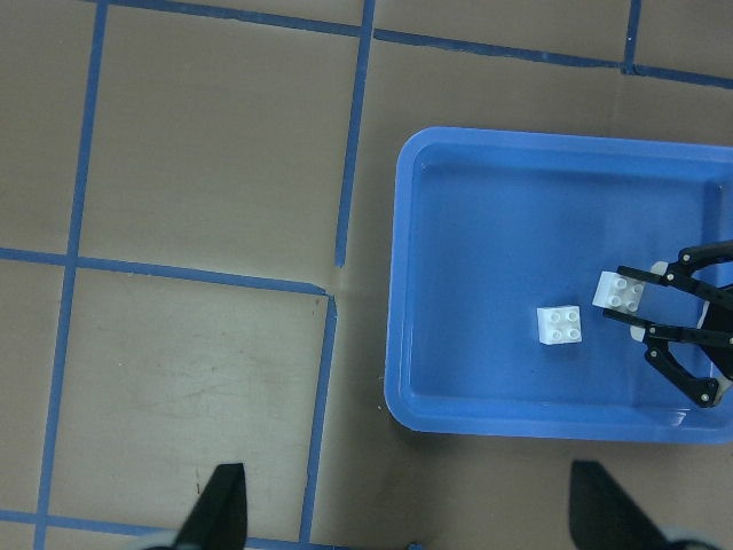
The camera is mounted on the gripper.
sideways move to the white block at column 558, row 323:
right: 15.3 cm
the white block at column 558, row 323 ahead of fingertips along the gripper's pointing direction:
31.4 cm
